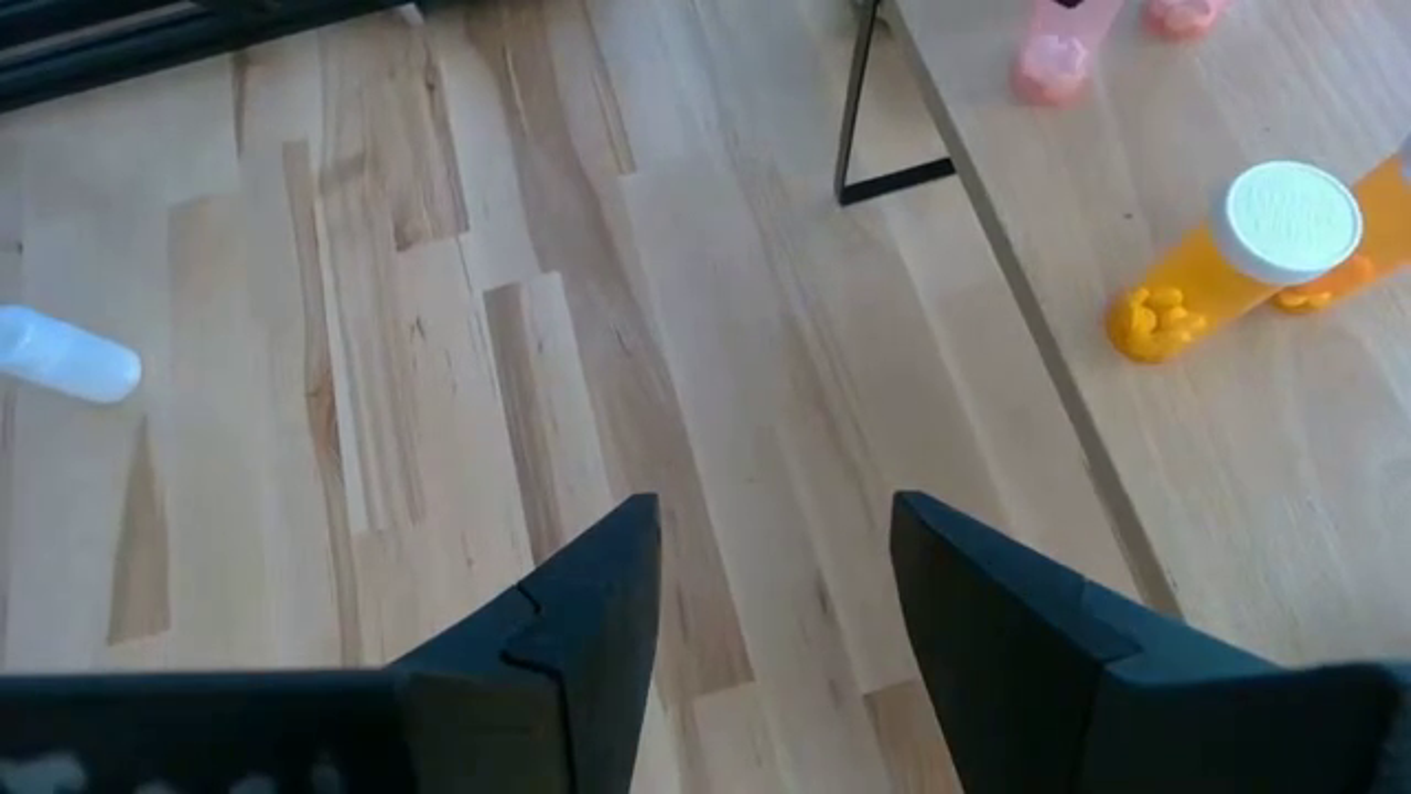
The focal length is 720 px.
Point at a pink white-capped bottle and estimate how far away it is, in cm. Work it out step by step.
Position in the image: (1054, 62)
Edge pixels: (1028, 35), (1095, 57)
Span in the image = √((1095 − 1028)² + (57 − 35)²) = 71 px
Actual span ≈ 2.3 cm
Distance from the camera = focal length × actual span ÷ span in the image = 720 × 2.3 ÷ 71 = 23.3 cm
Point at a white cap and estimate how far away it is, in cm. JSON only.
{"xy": [1286, 210], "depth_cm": 14.8}
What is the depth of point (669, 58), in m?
0.43
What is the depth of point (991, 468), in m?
0.34
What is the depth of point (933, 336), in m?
0.36
